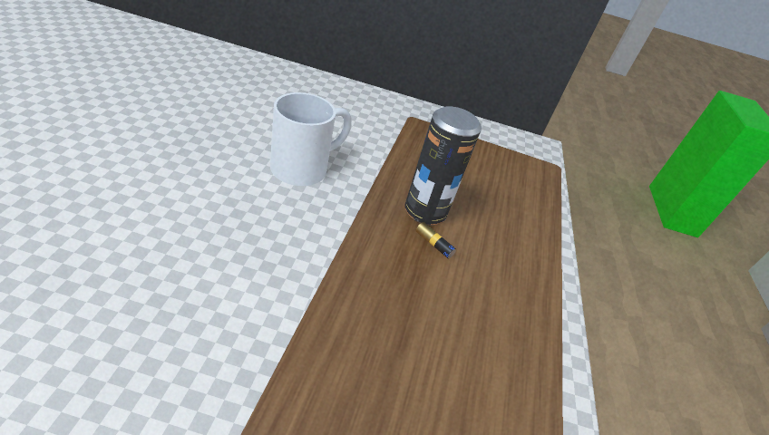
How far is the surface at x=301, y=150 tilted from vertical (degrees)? 0
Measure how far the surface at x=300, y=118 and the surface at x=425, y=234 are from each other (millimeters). 210
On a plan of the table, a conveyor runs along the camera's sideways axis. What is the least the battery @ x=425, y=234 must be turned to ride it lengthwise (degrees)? 46
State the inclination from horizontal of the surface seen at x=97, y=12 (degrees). 0
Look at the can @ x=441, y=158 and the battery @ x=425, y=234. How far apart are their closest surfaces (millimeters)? 5
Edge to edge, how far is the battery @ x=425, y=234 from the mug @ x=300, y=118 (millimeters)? 135
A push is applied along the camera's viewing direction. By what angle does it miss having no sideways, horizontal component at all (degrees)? 49
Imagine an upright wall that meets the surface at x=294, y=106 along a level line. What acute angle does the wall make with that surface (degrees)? 0
